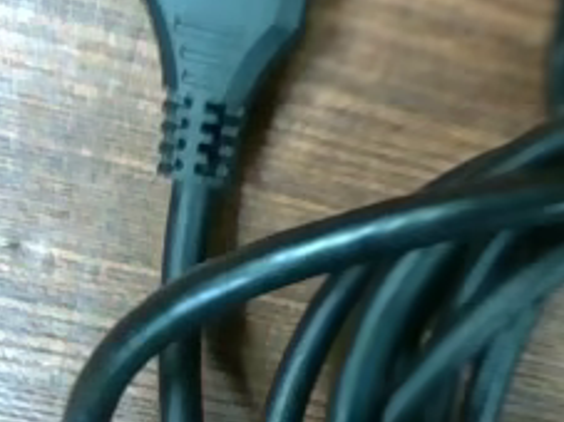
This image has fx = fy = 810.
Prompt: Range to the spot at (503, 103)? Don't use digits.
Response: eleven centimetres

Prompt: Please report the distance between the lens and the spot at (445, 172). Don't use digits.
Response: eleven centimetres

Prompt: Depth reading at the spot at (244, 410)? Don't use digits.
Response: twelve centimetres

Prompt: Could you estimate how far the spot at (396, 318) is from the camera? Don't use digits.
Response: ten centimetres

